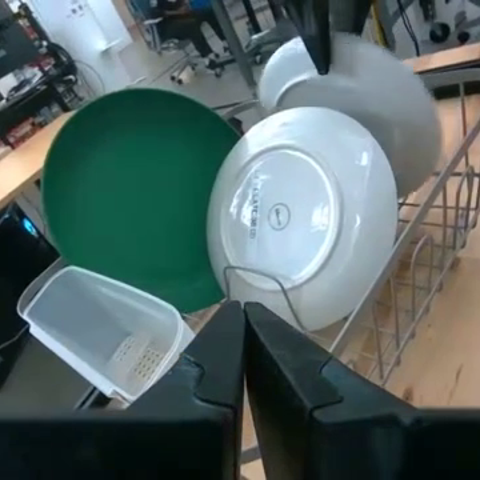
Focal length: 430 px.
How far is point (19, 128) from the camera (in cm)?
269.7
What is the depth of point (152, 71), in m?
5.223
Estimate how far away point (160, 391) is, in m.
0.063
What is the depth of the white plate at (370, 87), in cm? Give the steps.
True span ≈ 18.0 cm
Opposite edges: (278, 49), (440, 152)
Span in the image = √((440 − 278)² + (152 − 49)²) = 192 px
Depth = focal length × true span ÷ span in the image = 430 × 18.0 ÷ 192 = 40.3 cm
